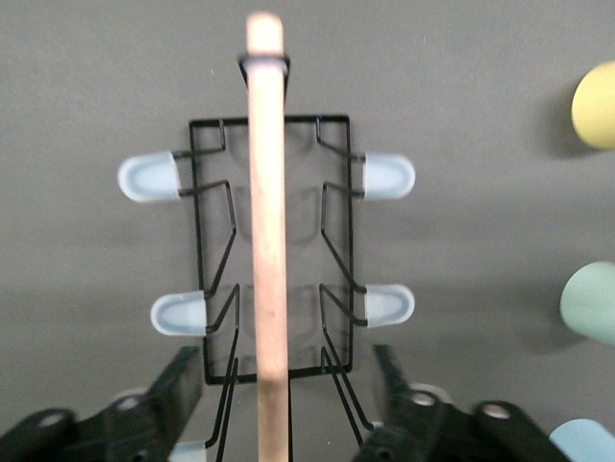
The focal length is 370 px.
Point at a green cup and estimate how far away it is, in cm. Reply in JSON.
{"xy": [588, 295], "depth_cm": 33.4}
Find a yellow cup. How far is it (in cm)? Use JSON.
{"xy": [592, 111], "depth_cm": 31.8}
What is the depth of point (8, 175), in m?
0.300
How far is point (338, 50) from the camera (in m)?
0.310
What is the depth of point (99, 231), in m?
0.312
